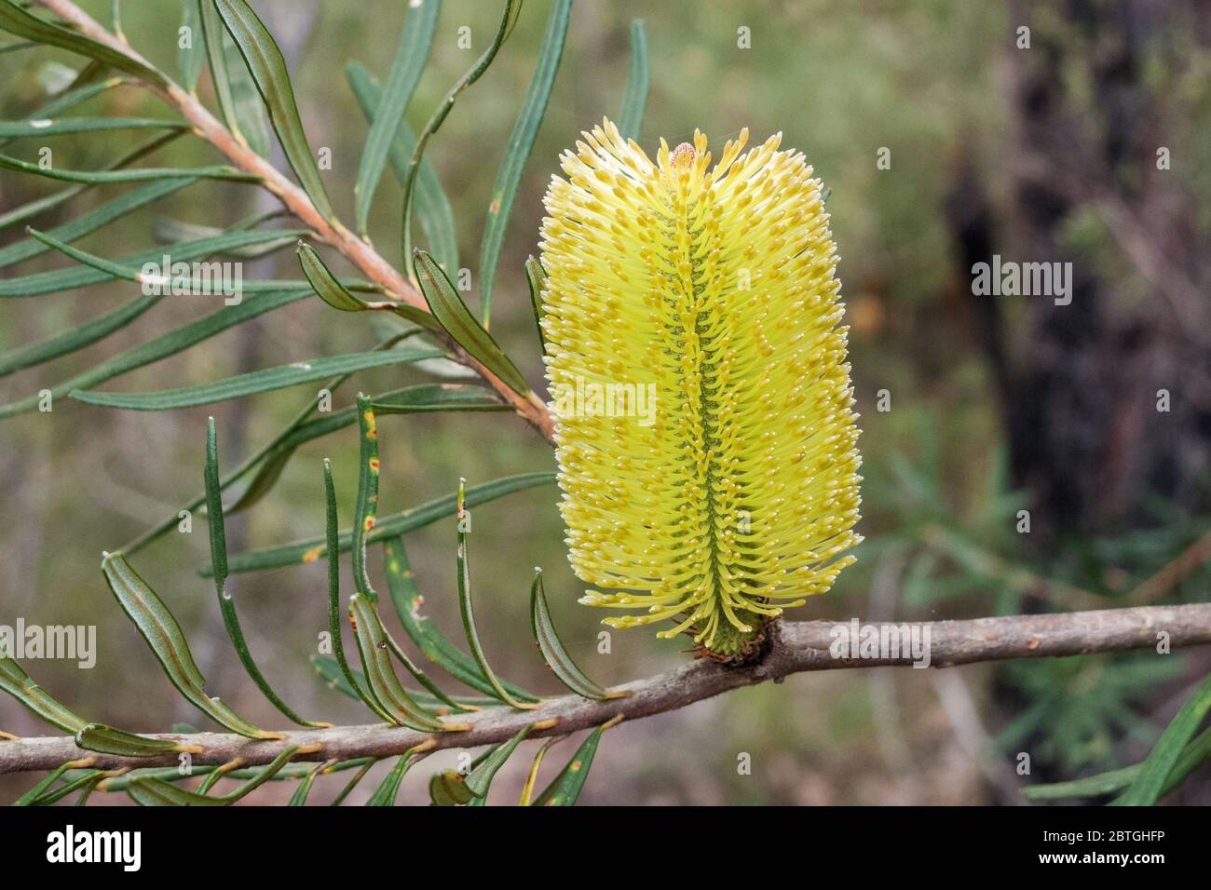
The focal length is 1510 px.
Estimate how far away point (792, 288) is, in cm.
30.7
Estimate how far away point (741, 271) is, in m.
0.305
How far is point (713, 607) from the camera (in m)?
0.319
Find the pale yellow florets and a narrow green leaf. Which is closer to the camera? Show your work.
Pale yellow florets: at (698, 383), depth: about 30.5 cm
Narrow green leaf: at (254, 381), depth: about 34.1 cm
Comparison: 30.5 < 34.1
Answer: pale yellow florets
